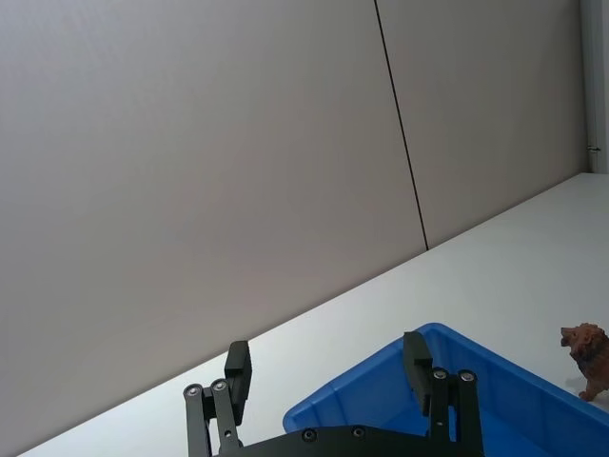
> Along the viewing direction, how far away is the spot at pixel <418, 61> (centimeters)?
60.7 centimeters, roughly.
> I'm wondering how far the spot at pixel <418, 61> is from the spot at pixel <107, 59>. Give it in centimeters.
Around 45.6 centimeters, point to point.
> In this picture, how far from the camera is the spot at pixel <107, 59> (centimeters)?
44.7 centimeters, roughly.
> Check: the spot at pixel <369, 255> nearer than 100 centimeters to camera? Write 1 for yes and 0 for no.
1
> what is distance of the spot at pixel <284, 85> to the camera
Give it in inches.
Maybe 21.0 inches.
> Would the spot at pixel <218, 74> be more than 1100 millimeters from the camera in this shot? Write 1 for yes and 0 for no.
0
